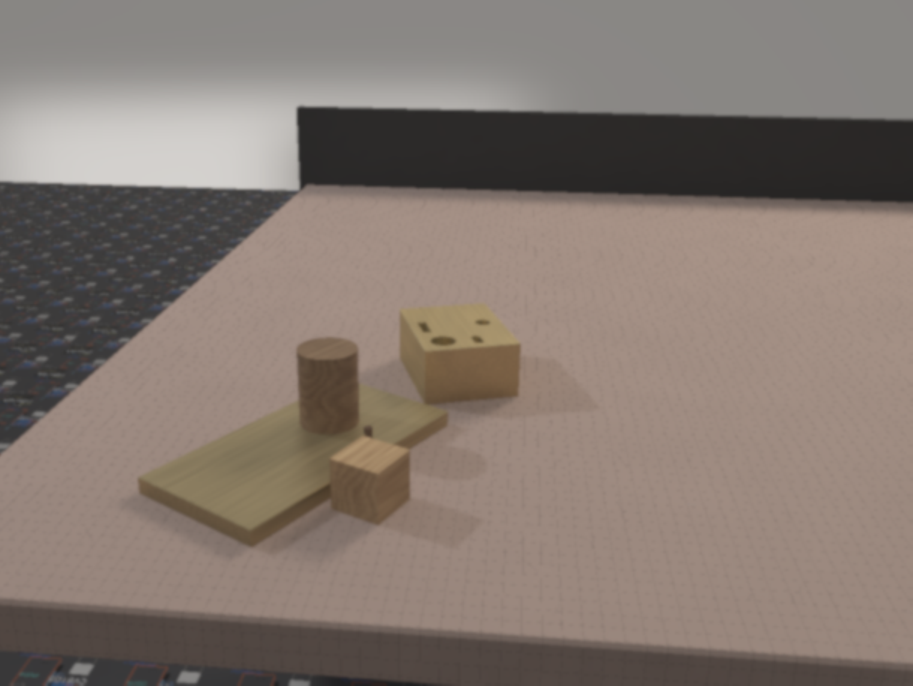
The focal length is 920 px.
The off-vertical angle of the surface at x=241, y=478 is 90°.
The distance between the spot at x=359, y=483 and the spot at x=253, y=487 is 6.2 centimetres.
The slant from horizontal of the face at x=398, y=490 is 90°.
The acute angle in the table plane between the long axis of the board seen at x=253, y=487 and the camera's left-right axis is 56°.
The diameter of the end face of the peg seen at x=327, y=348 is 3.8 centimetres.
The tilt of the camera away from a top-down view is 69°.
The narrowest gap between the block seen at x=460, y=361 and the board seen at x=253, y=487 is 1.6 centimetres.
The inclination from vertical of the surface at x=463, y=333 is 89°.
